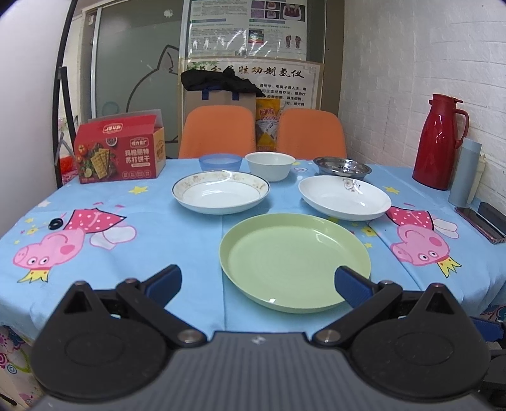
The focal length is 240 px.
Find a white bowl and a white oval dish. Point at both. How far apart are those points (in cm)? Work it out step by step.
White bowl: pixel (269, 166), depth ~ 47.9 cm
White oval dish: pixel (217, 193), depth ~ 44.4 cm
Difference across the image ~ 11.7 cm
Depth difference = 47.9 - 44.4 = 3.5 cm
Total distance = sqrt(difference across the image**2 + depth difference**2) = sqrt(11.7**2 + 3.5**2) = 12.2 cm
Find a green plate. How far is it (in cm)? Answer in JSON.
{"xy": [283, 260], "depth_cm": 27.9}
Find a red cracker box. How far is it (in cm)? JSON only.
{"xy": [116, 147], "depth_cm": 45.8}
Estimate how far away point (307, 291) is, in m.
0.231
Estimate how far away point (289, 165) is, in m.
0.495
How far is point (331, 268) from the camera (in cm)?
26.6
